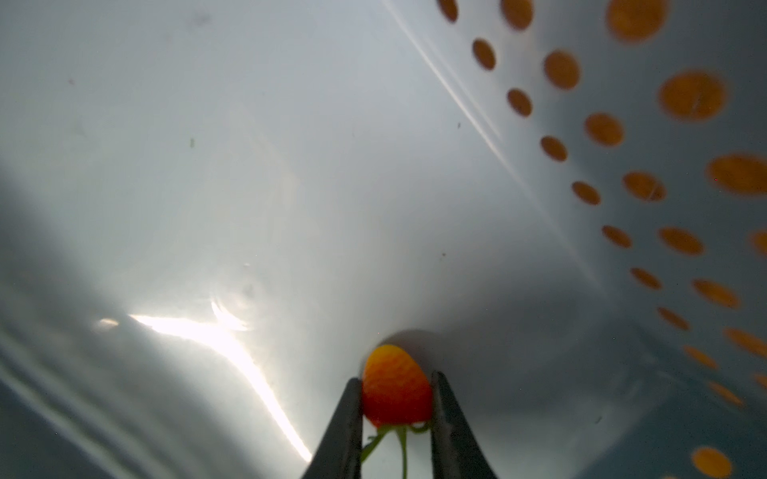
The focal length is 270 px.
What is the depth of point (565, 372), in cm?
9.9
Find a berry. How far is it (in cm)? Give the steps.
Pixel: (393, 400)
Endpoints: (362, 388), (428, 381)
Span in the image = sqrt((428 - 362)**2 + (388 - 381)**2) = 66 px
Actual span ~ 2.2 cm
Depth = focal length * actual span / span in the image = 270 * 2.2 / 66 = 9.0 cm
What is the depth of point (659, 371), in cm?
10.0
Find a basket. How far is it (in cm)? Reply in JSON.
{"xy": [249, 165], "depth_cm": 8.9}
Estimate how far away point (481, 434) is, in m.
0.100
